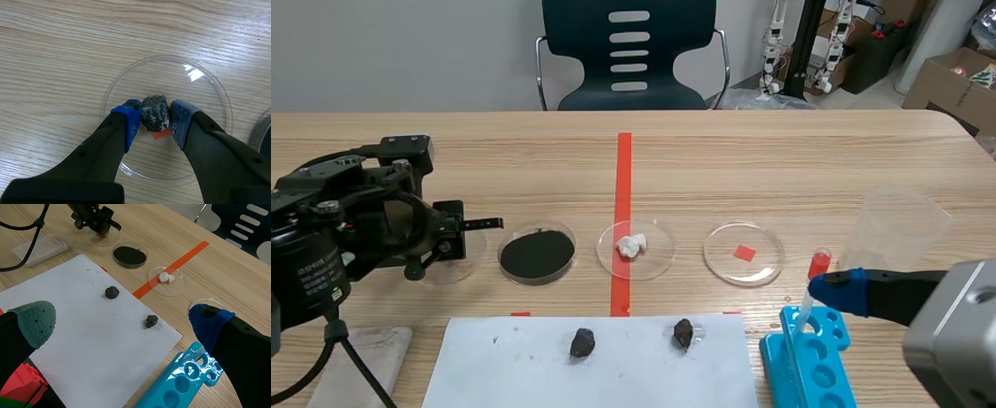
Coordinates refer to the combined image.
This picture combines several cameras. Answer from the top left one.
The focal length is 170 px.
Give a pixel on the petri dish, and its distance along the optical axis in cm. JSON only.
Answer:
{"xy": [127, 84], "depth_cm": 13.2}

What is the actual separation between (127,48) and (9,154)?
134 mm

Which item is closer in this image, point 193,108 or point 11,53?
point 193,108

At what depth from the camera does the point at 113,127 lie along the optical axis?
0.096 m

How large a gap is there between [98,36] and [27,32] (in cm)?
6.0

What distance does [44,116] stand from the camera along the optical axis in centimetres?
13.8

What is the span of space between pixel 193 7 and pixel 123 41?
0.194 ft

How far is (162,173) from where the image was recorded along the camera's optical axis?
133 millimetres

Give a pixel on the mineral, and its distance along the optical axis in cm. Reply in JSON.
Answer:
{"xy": [154, 113], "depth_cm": 12.9}

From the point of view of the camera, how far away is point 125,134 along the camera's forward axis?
0.115m

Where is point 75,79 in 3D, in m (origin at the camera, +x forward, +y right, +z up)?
(0.135, -0.050, 0.020)

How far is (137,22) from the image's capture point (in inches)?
5.10

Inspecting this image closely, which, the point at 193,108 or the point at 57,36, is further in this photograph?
the point at 57,36

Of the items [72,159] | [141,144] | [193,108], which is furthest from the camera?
[141,144]

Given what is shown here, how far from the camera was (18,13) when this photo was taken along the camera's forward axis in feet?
0.447

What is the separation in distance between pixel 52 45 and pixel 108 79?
0.054m

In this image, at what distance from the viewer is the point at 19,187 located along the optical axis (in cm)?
5.1

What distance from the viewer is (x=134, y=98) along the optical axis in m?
0.132

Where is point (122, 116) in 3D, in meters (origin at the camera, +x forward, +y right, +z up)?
(0.108, -0.009, -0.008)
